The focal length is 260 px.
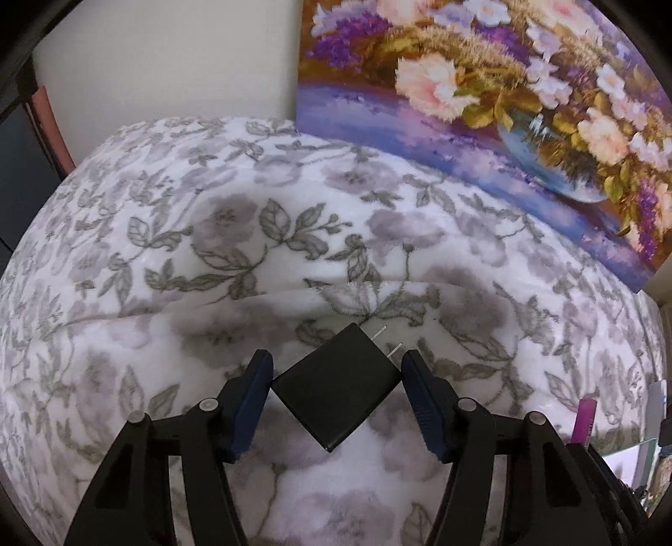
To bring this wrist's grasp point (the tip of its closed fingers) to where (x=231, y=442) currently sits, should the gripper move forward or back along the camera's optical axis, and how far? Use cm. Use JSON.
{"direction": "back", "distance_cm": 6.8}

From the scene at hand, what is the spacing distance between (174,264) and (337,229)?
13.8cm

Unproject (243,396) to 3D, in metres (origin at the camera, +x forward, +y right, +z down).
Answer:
(0.082, -0.033, 0.038)

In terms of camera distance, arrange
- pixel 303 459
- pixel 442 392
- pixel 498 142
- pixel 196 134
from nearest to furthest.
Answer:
1. pixel 442 392
2. pixel 303 459
3. pixel 498 142
4. pixel 196 134

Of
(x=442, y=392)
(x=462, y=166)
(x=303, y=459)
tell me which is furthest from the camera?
(x=462, y=166)

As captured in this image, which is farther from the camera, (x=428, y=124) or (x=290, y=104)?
(x=290, y=104)

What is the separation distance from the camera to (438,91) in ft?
0.611

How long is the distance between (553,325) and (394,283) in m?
0.157

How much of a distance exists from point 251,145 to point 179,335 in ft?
0.768

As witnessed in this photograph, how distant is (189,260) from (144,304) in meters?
0.053

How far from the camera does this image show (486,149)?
20.9cm

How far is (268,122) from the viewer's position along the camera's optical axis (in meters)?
0.293

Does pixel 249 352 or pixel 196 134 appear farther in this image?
pixel 196 134

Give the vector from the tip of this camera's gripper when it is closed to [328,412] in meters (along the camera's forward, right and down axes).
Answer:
(-0.029, -0.003, 0.018)

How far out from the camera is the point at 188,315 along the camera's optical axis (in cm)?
14.9

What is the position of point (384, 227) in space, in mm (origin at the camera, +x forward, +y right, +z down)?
(206, 41, -50)

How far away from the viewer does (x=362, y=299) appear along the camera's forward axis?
16.0cm

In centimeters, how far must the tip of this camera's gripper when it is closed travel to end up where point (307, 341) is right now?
3.4

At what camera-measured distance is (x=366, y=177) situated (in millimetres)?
237

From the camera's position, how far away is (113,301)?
0.163m

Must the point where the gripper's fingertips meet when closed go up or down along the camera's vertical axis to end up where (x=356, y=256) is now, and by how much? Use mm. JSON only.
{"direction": "up", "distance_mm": 58}

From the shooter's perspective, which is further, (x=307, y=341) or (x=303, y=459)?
(x=307, y=341)

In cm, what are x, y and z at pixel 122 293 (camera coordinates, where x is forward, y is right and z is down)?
(16.7, -18.3, 0.4)

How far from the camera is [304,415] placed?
0.100 metres

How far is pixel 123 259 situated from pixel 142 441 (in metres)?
0.210

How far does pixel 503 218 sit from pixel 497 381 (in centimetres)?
17.3

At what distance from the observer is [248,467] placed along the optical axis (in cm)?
12.0
